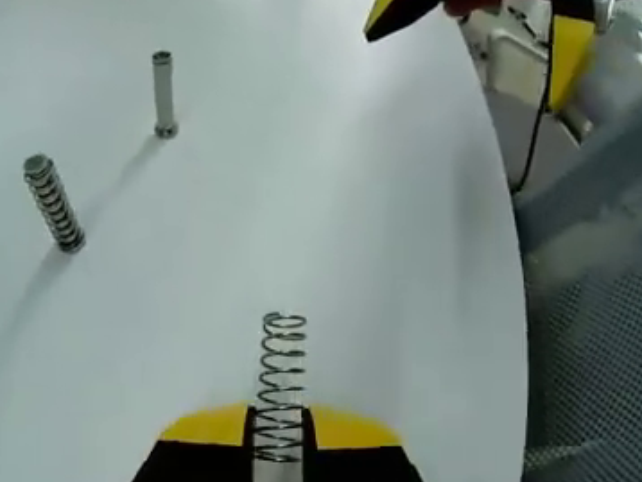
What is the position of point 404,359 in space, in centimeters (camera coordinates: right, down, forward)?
(4.1, 5.7, 17.3)

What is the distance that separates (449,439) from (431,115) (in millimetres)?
258

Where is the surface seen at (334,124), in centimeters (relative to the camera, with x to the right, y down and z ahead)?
(1.1, -8.6, 27.0)

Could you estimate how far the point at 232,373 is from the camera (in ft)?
0.499

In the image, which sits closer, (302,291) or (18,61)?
(302,291)

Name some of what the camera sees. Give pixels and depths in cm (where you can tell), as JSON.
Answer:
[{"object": "small steel coil spring", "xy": [280, 368]}, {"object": "white table", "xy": [312, 56], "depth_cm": 33.3}]

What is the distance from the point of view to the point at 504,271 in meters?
0.221

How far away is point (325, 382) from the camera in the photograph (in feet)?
0.521

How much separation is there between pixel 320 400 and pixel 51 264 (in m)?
0.149

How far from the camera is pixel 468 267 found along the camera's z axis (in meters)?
0.216

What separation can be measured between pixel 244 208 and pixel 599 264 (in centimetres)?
22.9

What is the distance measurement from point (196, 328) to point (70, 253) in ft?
0.263

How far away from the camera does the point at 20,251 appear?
0.515 feet

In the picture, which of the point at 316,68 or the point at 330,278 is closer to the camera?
the point at 330,278

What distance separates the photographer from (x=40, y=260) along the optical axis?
0.158 m

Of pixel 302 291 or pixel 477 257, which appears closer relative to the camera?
pixel 302 291

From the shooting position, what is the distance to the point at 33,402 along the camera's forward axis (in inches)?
4.66

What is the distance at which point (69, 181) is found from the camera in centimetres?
19.0
